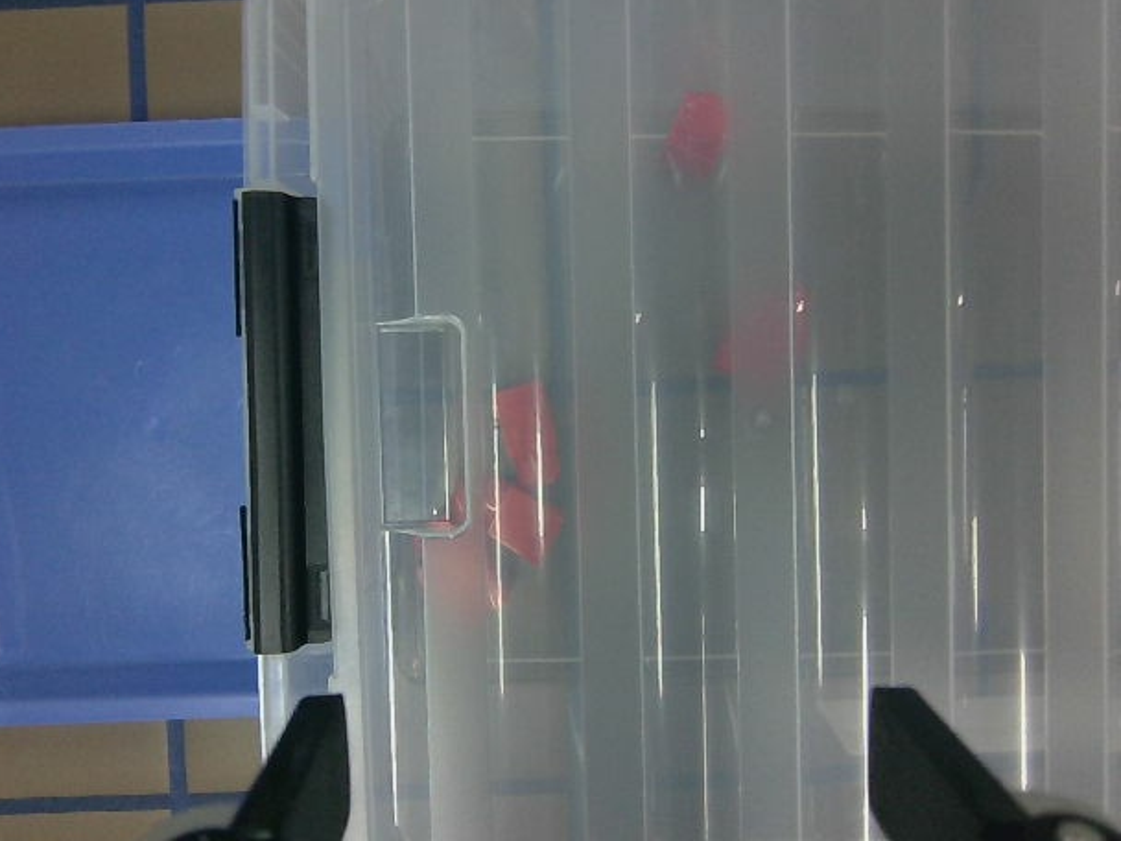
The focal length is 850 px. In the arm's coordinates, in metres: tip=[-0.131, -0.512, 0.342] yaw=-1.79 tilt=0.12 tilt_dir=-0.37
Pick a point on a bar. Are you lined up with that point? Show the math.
Bar: at (283, 436)
Spot straight below the gripper: (552, 502)
Gap right in the image ≈ -0.105 m
Gap up in the image ≈ 0.047 m
Image right, in the arm's axes = (cos(yaw), sin(yaw)) = (cos(-1.79), sin(-1.79)) = (-0.217, -0.976)
Image up, in the arm's axes = (-sin(yaw), cos(yaw)) = (0.976, -0.217)
Move = gap right · image right + gap up · image up = -0.105 · (-0.217, -0.976) + 0.047 · (0.976, -0.217) = (0.069, 0.092) m
Target = tip + move = (-0.131, -0.512) + (0.069, 0.092) = (-0.062, -0.420) m
Distance to move = √(0.069² + 0.092²) = 0.115 m
Lined up (within 0.02 m)? 0.115 ≥ 0.02, so no
